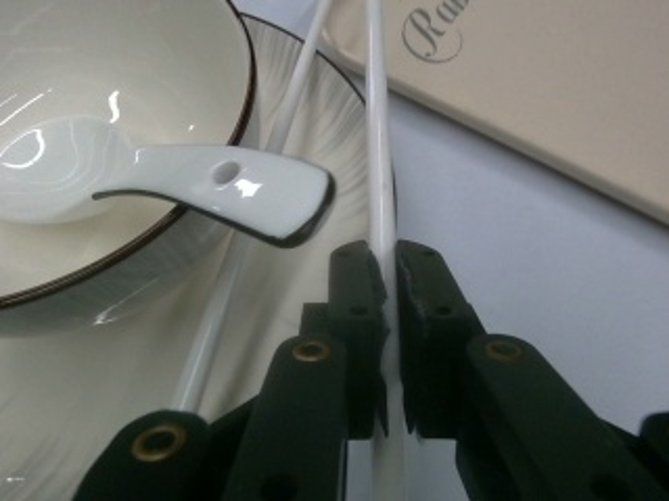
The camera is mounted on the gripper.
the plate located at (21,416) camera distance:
135 millimetres
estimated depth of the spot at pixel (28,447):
129 millimetres
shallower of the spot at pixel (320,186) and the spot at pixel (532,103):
The spot at pixel (320,186)
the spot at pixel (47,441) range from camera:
131 millimetres
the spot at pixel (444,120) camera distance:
199 millimetres
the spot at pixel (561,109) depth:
202 millimetres
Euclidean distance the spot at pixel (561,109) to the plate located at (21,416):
235 millimetres
